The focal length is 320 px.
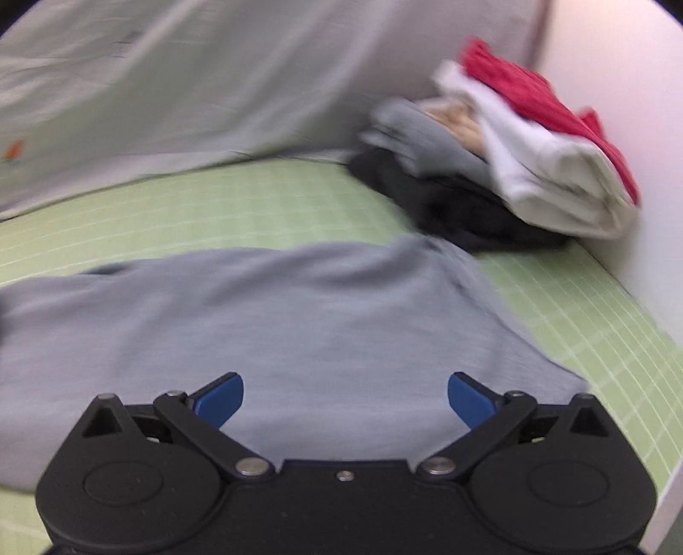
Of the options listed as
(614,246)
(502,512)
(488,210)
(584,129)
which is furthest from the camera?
(614,246)

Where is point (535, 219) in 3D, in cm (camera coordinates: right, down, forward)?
(19.5, -7.9, 28.6)

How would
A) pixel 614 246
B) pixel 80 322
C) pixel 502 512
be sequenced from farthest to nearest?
pixel 614 246, pixel 80 322, pixel 502 512

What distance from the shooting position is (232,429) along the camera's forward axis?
0.542 ft

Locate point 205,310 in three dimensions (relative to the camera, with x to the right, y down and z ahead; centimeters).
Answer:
(-10.9, 1.2, 22.3)

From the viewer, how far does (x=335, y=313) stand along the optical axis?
24.6cm

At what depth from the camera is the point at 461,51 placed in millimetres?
400

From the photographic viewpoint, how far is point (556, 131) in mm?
233

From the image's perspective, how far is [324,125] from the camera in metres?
0.470

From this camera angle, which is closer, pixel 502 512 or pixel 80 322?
pixel 502 512

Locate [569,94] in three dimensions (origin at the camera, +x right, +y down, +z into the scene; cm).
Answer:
(39.3, -35.6, 37.8)

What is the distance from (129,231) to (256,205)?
0.539 ft

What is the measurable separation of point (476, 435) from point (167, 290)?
23.5cm

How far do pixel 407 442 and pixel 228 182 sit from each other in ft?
1.337

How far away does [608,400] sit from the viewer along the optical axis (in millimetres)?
215

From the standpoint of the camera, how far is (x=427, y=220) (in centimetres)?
32.2

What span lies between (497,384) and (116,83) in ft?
1.997

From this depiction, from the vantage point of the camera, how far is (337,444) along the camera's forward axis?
0.171 m

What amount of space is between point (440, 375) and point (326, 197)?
0.286 metres

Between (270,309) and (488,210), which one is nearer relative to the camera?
(270,309)

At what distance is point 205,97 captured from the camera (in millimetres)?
385

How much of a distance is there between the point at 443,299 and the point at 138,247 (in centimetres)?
31.6

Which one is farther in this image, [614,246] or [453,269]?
[614,246]
